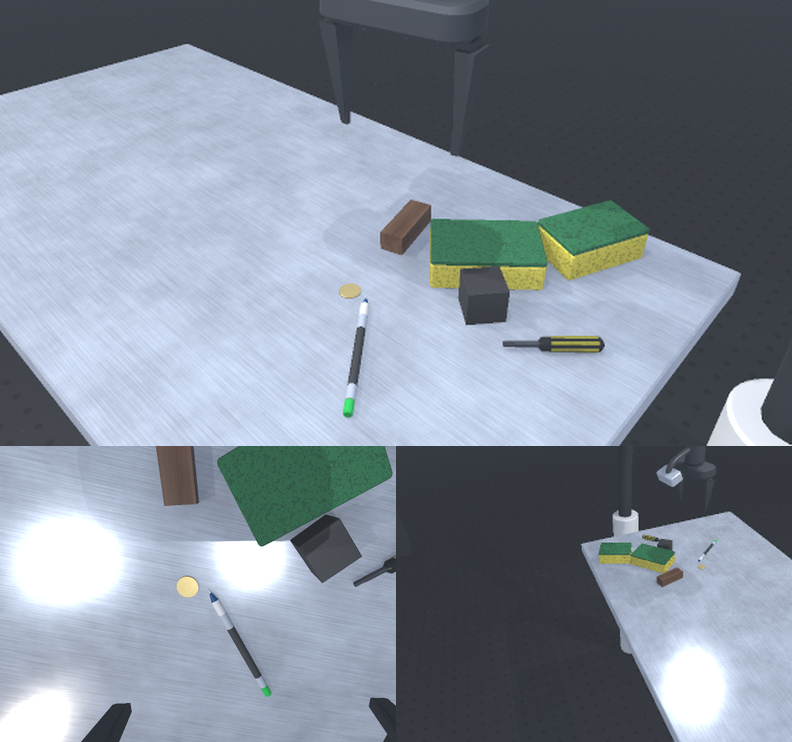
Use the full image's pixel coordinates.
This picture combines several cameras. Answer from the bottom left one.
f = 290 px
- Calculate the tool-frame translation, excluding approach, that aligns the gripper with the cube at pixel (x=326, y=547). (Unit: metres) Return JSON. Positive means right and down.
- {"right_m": 0.070, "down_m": -0.037}
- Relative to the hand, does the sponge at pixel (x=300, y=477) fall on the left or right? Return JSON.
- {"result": "right"}
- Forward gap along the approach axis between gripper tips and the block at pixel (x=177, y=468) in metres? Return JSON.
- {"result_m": 0.153}
